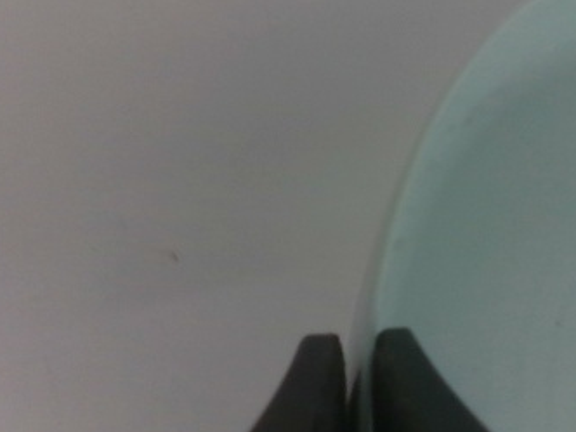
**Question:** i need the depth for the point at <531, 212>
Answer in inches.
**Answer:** 6.2

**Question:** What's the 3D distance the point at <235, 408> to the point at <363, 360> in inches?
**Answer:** 1.6

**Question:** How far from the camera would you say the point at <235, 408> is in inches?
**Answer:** 6.8

